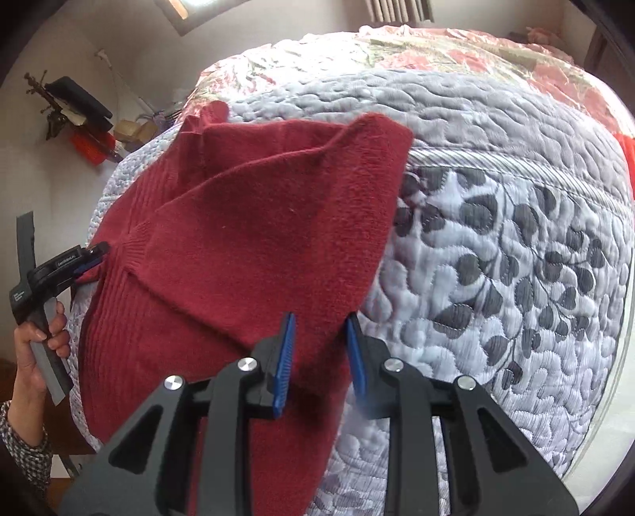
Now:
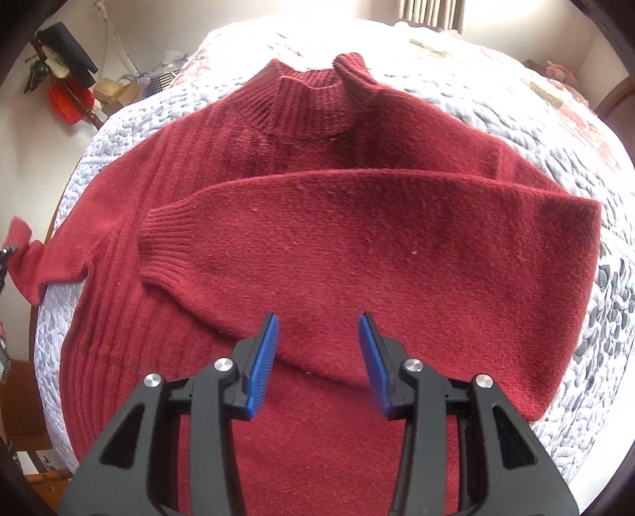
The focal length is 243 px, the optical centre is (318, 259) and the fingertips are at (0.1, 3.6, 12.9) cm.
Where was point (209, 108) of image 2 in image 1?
[160, 157]
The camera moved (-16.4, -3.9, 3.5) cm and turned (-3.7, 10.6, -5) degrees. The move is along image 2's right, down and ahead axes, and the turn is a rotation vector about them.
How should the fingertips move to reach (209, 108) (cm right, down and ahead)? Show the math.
In image 1: (160, 157)
Lens distortion: too large to triangulate
Depth by eye ≈ 19.8 cm
Right of the camera ≈ -11.4 cm
Down from the camera ≈ -15.8 cm
Offset = (right, down, depth) - fingertips = (-11.4, -15.8, 19.8) - (0.1, 3.6, 12.9) = (-11.5, -19.4, 6.9) cm
If I closed now, would that point be between the fingertips? no
